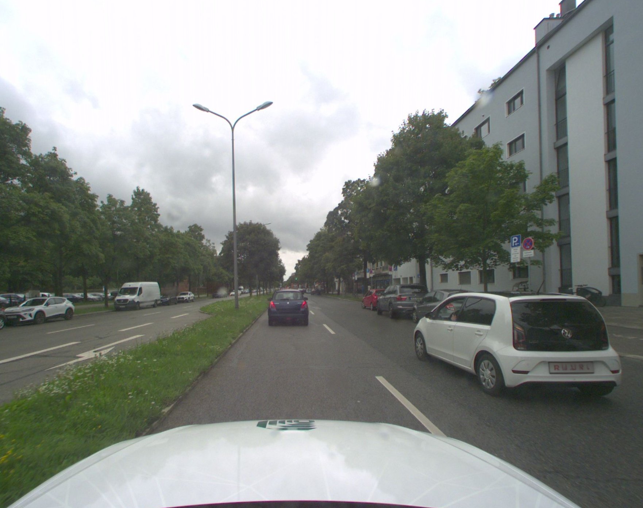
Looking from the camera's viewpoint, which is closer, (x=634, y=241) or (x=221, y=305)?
(x=634, y=241)

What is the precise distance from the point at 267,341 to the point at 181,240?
150 ft

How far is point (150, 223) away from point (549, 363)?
40327mm

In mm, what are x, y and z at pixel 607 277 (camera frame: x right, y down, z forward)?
(14399, 1269, 19910)

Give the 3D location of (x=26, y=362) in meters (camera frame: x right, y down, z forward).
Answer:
(-6.52, 2.34, 6.93)

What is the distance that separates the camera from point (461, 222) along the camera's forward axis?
55.1 ft

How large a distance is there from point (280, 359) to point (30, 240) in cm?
1750

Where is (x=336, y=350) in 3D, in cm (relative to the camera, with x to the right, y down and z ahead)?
(31, 230, 849)

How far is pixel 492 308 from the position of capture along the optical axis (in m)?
5.73

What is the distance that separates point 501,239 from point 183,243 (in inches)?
1743

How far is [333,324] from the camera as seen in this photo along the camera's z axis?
14946 mm

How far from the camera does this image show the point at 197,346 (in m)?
7.17

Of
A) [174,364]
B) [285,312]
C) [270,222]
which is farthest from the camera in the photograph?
[270,222]

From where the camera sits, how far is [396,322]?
16.1 meters

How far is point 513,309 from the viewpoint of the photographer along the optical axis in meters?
4.96

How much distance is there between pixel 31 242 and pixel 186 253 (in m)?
33.7

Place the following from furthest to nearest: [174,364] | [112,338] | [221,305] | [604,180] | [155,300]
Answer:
[155,300], [221,305], [604,180], [112,338], [174,364]

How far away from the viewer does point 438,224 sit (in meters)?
17.6

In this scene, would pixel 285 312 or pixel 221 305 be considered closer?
pixel 285 312

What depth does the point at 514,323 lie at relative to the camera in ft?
16.0

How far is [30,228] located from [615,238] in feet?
98.4

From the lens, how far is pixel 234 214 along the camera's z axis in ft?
56.8
